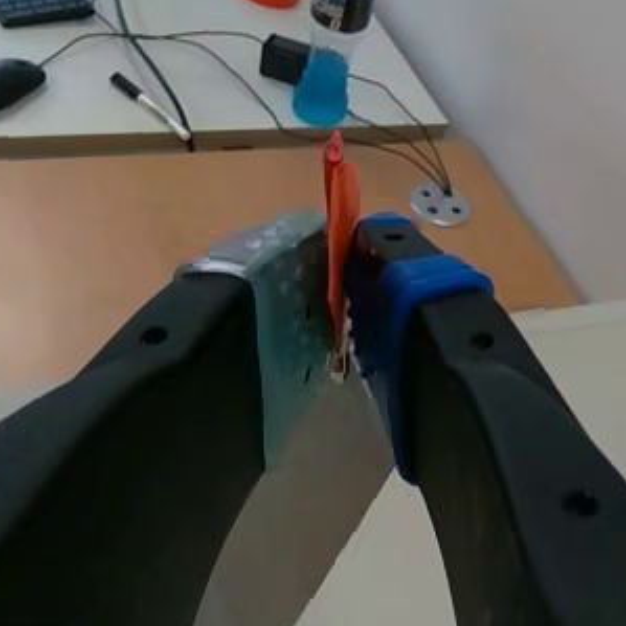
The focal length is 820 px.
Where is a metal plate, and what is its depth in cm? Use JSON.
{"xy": [444, 210], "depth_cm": 96.8}
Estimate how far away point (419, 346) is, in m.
0.100
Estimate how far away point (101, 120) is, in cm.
91.1
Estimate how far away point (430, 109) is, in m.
1.108
